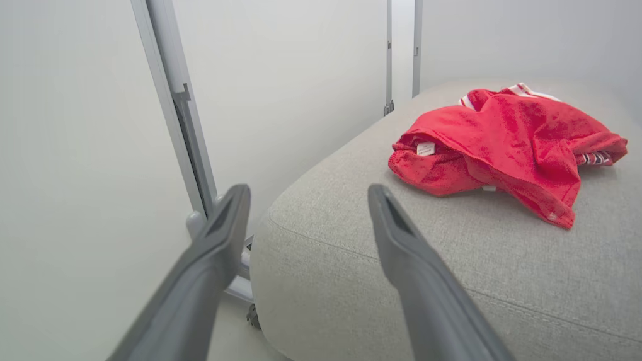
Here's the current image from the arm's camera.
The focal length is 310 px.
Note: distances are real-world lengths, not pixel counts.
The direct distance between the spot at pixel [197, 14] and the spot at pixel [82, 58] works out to 23.6 centimetres.
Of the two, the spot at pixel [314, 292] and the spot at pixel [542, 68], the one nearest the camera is the spot at pixel [314, 292].
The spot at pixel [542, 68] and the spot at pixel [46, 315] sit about 152.1 centimetres from each other.
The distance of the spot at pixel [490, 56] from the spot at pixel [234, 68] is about 101.3 centimetres.
